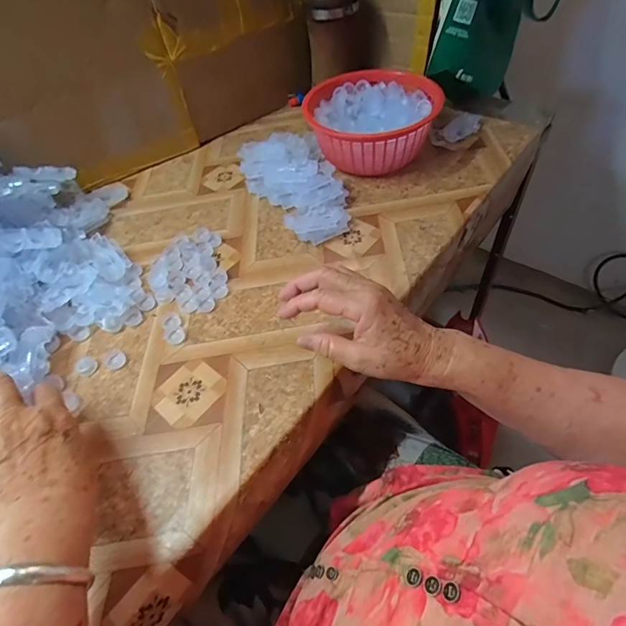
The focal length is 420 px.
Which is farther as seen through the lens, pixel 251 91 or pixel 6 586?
pixel 251 91

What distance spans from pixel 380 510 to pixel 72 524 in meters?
0.262

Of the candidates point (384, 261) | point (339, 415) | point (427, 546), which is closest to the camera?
point (427, 546)

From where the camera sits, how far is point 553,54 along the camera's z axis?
0.991 meters

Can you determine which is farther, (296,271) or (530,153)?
(530,153)

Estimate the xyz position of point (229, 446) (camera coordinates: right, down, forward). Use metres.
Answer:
(-0.073, 0.116, 0.367)

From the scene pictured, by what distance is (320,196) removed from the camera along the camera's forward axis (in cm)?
55.3

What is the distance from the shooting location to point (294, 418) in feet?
1.243

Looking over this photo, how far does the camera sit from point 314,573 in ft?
1.239

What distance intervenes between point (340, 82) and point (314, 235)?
0.970 ft

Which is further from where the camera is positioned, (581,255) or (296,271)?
(581,255)

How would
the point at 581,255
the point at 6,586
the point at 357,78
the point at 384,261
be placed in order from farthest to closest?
1. the point at 581,255
2. the point at 357,78
3. the point at 384,261
4. the point at 6,586

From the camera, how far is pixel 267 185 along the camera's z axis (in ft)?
1.929

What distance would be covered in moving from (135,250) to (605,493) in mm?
540

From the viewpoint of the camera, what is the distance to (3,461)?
28.8 cm

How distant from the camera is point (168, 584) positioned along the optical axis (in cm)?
31.2

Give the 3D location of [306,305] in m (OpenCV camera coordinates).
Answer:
(-0.006, -0.007, 0.365)

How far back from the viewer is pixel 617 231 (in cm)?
132.8

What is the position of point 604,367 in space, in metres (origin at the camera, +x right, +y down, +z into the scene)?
(0.916, 0.173, 1.322)

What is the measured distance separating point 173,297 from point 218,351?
0.102 m

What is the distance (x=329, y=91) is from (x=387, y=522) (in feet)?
1.978

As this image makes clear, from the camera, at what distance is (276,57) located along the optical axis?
2.332 feet

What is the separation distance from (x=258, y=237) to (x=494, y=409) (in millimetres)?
342
